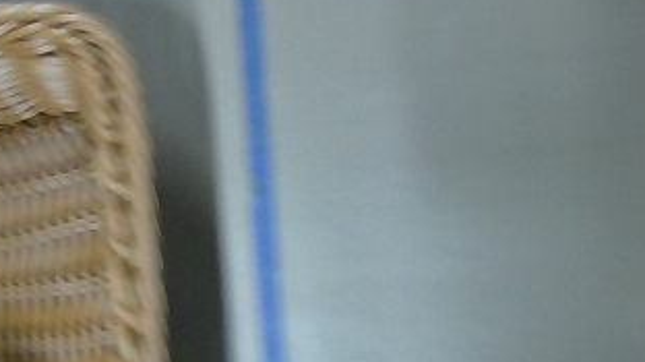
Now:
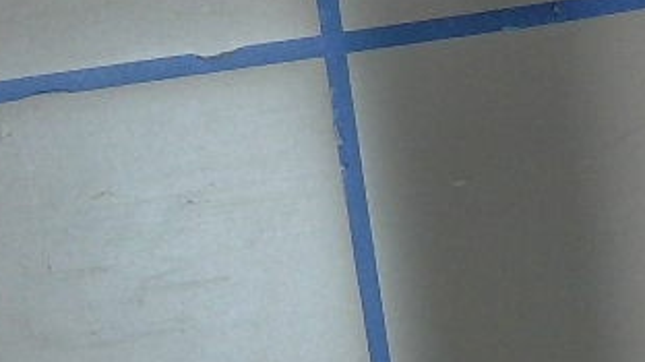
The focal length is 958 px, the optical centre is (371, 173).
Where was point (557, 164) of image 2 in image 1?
out of view
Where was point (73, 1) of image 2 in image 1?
[632, 360]
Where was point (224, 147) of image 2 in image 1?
out of view
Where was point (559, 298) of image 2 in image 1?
out of view
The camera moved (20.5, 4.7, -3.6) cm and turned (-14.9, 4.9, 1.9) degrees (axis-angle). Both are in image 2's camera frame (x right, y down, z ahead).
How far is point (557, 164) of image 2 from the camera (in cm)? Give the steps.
Same point in image 1: out of view, so can't triangulate
Depth by eye ≈ 44.6 cm
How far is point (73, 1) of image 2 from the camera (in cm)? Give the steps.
Same point in image 1: (632, 360)
Lens distortion: small
Corrected for the turn = (632, 360) rotated by (14.9, -4.9, -1.9) degrees = (544, 100)
Parallax in x = 544 − 73 = 471 px
Pixels from centre = 544 − 371 = 173 px
Depth = (focal length × move right − pixels from centre × move ahead) ÷ parallax = (958 × 20.5 − 173 × (-3.6)) ÷ 471 = (19639 − (-622.8)) ÷ 471 = 20261.8 ÷ 471 = 43.0 cm
